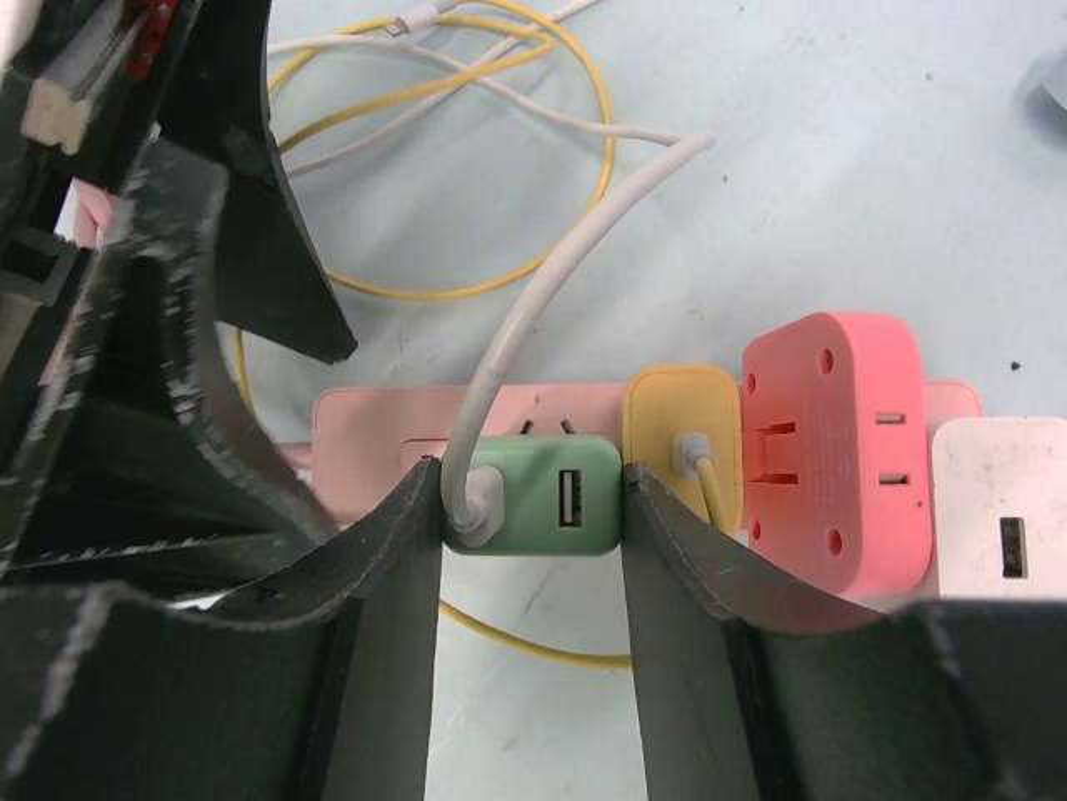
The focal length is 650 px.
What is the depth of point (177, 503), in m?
0.130
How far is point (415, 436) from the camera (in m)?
0.204
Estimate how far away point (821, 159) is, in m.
0.243
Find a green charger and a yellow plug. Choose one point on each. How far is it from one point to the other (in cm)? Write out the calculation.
Green charger: pixel (561, 479), depth ≈ 14.1 cm
Yellow plug: pixel (672, 399), depth ≈ 15.7 cm
Difference in the image plane ≈ 3.3 cm
Depth difference = 15.7 − 14.1 = 1.6 cm
Distance = √(difference in the image plane² + depth difference²) = √(3.3² + 1.6²) = 3.7 cm
